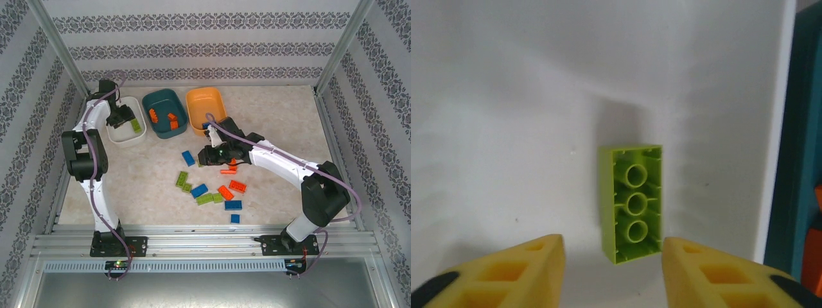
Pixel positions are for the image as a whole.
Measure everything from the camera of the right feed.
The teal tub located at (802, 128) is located 99 mm from the end effector's fingertips.
